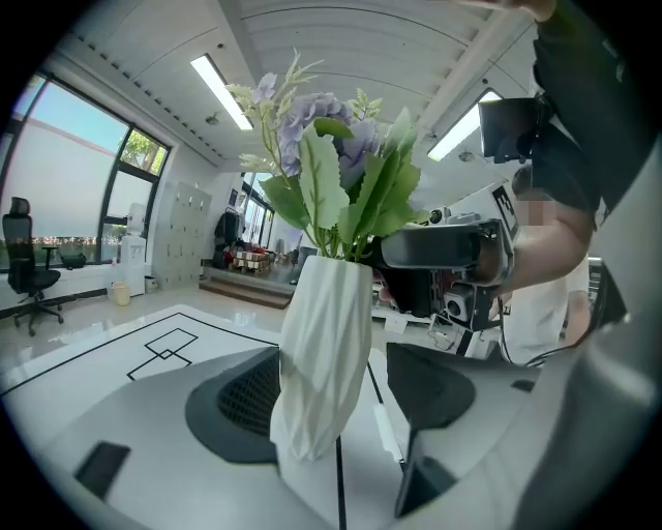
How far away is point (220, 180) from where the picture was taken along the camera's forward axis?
9.750 ft

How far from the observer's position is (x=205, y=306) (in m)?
1.743

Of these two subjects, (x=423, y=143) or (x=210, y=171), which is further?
(x=210, y=171)

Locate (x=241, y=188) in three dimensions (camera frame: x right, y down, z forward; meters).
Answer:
(-2.614, -2.231, 3.846)

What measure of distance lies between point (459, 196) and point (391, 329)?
3092 millimetres

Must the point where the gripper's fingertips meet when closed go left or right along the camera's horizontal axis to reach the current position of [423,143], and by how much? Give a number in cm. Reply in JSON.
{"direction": "right", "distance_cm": 125.3}

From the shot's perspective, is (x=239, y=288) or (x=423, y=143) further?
(x=239, y=288)

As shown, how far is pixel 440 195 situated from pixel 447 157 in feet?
4.097

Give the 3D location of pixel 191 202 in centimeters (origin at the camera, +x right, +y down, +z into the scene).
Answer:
(-240.1, -109.5, 201.5)

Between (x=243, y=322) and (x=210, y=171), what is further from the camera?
(x=210, y=171)

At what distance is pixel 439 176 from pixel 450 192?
24.66 inches

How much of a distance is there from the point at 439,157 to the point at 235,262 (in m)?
4.223

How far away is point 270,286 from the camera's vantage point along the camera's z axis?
9.264ft

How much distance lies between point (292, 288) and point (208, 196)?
7.976 feet

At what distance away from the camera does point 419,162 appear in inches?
81.70

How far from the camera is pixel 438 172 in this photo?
7.106 feet

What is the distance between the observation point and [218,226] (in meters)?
3.196

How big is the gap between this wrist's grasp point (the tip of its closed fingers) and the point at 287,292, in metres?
2.854

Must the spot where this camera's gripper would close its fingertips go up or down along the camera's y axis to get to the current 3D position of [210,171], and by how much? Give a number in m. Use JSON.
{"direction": "up", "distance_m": 2.129}

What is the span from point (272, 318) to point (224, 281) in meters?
1.605

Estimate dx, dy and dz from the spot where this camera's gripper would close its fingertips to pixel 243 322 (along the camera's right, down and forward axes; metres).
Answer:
(-1.074, 0.622, 1.557)

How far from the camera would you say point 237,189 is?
367.7cm

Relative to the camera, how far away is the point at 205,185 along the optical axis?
2574mm

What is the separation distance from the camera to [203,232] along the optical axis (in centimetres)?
246.0

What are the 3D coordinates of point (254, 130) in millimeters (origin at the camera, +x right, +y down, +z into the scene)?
(-1249, -2188, 1886)
